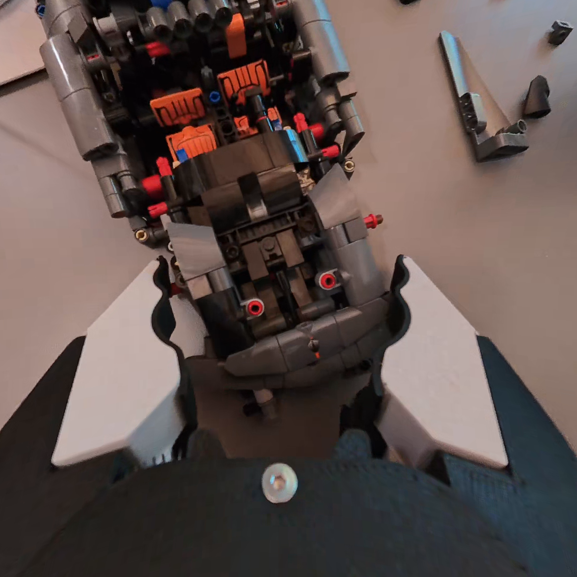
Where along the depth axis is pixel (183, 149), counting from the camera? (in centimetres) 12.7 centimetres from the camera.
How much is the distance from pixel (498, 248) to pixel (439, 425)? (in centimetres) It's about 14.0 centimetres.
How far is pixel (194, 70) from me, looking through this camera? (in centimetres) Roughly 12.7 centimetres.
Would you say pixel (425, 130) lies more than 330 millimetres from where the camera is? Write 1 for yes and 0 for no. 0
